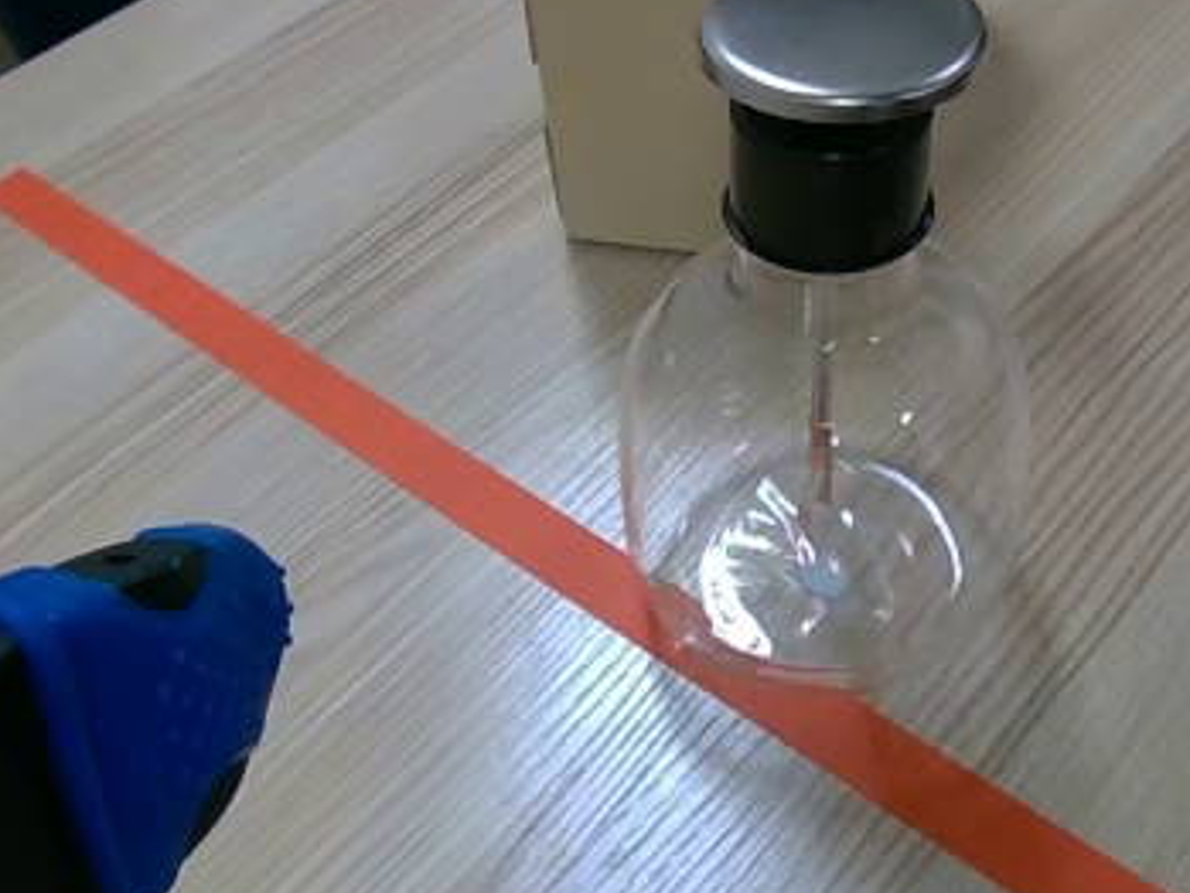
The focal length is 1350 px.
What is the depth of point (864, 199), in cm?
23.4
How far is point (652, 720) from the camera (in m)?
0.316
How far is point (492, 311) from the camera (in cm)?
40.7
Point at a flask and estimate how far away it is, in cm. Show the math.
Location: (826, 383)
Edges: (642, 322), (1000, 322)
Size in the image = 1000 - 642 = 358 px
True size ≈ 7.4 cm
Distance = focal length * true size / size in the image = 1350 * 7.4 / 358 = 27.9 cm
